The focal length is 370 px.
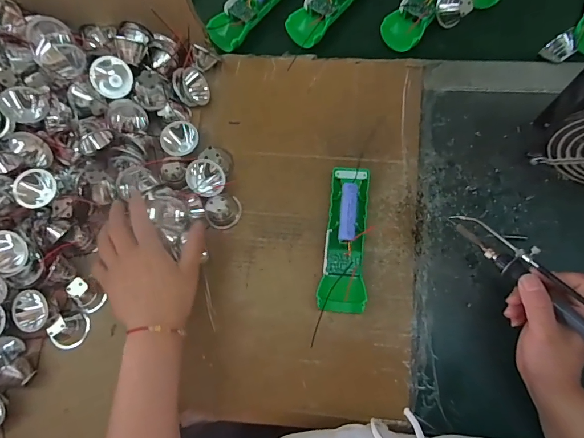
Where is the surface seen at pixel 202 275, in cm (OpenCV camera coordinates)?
(-10.1, 6.5, 42.4)

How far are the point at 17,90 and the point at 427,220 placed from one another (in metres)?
0.455

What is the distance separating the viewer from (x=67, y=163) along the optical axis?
0.437 metres

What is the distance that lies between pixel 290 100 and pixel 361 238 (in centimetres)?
19.8

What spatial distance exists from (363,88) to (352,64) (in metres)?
0.035

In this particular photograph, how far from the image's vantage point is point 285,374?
1.267ft

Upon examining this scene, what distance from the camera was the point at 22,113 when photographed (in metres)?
0.416

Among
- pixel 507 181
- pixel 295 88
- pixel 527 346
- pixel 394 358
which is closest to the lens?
pixel 527 346

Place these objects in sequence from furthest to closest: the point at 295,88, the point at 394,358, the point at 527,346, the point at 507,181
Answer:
the point at 295,88 > the point at 507,181 > the point at 394,358 > the point at 527,346

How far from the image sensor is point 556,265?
0.388 meters

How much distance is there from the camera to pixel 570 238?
39.1cm

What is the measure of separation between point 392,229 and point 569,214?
18.7cm

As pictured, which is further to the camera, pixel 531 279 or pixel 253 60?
pixel 253 60

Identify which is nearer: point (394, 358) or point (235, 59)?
point (394, 358)

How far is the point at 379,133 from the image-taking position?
17.68 inches

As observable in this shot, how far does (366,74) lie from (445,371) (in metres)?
0.352

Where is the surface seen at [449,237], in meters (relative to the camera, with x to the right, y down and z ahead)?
(0.175, 0.021, 0.411)

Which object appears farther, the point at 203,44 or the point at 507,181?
the point at 203,44

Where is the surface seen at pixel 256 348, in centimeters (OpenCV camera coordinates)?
(-3.8, 14.0, 39.8)

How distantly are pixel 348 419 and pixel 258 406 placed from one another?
0.095m

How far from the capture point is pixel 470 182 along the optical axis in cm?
42.4

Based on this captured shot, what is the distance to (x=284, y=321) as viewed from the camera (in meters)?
0.398

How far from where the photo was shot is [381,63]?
18.36 inches
